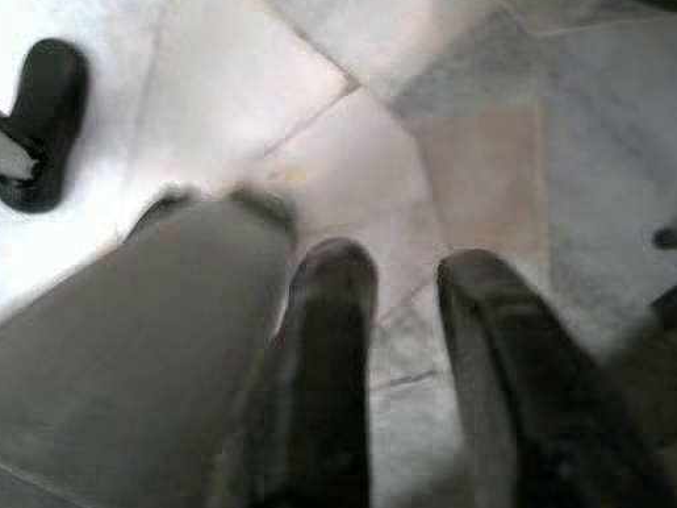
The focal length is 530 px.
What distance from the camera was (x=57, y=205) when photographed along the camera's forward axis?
2.044 ft

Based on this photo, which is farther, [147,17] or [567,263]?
[567,263]

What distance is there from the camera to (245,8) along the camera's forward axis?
580mm

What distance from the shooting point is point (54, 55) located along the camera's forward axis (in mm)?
559

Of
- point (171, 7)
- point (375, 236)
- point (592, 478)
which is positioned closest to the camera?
point (592, 478)

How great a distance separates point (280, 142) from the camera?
624mm

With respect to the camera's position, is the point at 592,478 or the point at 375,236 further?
the point at 375,236

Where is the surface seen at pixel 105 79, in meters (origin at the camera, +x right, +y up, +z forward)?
(-0.261, 0.196, 0.590)

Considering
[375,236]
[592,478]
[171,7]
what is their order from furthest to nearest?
[375,236], [171,7], [592,478]

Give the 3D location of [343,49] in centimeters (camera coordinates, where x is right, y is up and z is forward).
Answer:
(0.5, 23.4, 59.9)

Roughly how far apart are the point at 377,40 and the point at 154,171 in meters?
0.300

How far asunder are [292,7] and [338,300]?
0.583 meters

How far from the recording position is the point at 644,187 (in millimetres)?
662

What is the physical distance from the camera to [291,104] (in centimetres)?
61.2

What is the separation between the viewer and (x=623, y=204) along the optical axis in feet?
2.190

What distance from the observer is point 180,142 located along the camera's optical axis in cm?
61.4

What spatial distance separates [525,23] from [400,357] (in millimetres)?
439

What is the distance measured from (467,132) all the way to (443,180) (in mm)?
64

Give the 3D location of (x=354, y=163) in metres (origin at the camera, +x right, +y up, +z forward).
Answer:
(0.018, 0.109, 0.636)

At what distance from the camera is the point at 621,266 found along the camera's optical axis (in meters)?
0.693

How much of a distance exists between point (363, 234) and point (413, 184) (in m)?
0.087

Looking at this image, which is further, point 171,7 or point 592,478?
point 171,7

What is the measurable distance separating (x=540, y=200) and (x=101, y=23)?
55.2cm
